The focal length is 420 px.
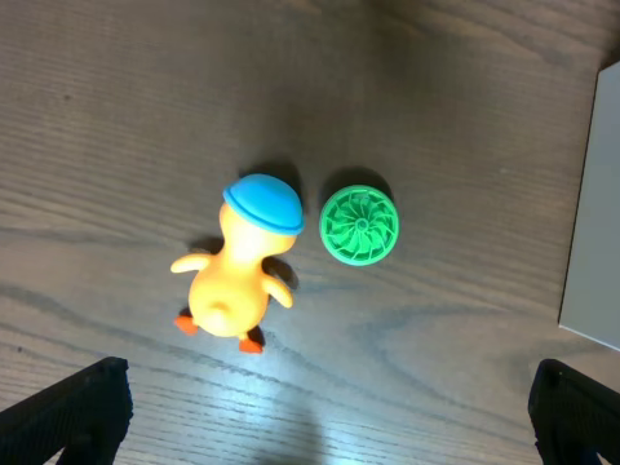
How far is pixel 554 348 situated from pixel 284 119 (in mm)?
254

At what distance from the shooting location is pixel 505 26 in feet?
0.96

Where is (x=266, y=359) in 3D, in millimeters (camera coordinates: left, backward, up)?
(30, -297, -90)

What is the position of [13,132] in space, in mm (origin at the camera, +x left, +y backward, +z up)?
(204, -294, 69)

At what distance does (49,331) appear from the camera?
0.30 meters

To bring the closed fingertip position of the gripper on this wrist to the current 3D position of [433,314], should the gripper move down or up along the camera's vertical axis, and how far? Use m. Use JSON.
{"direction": "down", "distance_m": 0.025}

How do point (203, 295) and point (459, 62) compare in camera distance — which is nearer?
point (203, 295)

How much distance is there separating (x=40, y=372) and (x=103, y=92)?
200 millimetres

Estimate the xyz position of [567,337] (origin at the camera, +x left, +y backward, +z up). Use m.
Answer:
(-0.187, -0.296, -0.077)

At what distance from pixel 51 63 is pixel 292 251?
0.691ft

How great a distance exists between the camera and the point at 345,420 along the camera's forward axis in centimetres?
29.7

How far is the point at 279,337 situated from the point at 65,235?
0.540 ft

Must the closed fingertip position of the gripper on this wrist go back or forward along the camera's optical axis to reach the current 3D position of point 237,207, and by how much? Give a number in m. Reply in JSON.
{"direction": "forward", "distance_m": 0.151}

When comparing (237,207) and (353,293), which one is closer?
(237,207)

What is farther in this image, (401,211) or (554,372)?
(401,211)

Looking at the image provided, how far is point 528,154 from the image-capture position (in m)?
0.29

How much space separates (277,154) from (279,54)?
0.07 meters

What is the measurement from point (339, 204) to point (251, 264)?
67 millimetres

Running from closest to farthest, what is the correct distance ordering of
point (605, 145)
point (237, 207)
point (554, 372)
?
1. point (554, 372)
2. point (237, 207)
3. point (605, 145)

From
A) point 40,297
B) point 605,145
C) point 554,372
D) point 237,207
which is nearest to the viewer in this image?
point 554,372

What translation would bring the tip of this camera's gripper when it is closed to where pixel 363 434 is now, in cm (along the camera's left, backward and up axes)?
(-3.6, -20.3, -11.1)

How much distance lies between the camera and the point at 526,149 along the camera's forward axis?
294 mm

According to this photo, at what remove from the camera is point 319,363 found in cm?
29.7

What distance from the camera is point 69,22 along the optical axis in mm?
293

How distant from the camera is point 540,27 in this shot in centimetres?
29.2

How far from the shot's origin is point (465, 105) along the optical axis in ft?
0.96

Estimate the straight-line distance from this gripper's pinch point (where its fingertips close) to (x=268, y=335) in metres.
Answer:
0.21
